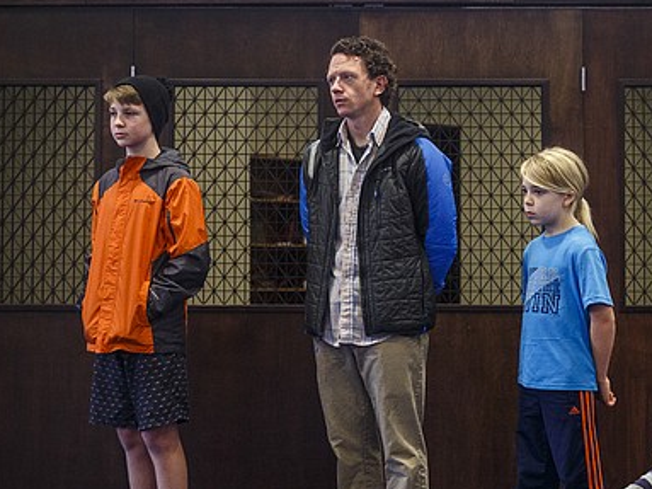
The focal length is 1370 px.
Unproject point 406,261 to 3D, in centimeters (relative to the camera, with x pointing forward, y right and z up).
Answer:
(373, 22, -5)

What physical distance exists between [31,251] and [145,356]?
1.48m

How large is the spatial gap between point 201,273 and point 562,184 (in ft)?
3.34

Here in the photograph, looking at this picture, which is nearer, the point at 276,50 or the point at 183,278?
the point at 183,278

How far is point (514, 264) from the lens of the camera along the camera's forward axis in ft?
16.5

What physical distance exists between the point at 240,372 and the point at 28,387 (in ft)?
2.54

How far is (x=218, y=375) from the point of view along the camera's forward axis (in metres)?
5.02

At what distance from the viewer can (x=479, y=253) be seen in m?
5.04

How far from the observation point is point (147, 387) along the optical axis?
376 centimetres

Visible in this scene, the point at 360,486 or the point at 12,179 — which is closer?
the point at 360,486

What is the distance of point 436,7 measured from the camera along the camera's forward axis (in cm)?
499

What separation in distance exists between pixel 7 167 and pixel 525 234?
6.31 feet

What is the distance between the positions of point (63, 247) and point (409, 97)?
138cm

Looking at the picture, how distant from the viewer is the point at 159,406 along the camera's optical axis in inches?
148

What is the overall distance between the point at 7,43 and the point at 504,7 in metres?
1.82

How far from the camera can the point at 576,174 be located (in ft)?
11.9

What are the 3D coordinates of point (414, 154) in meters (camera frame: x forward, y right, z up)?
(3.78, 0.24, 0.25)

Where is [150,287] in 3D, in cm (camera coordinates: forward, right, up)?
(377, -48, -12)

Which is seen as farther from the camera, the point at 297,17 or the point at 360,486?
the point at 297,17

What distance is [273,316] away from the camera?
16.4 feet

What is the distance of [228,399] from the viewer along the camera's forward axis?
502 centimetres
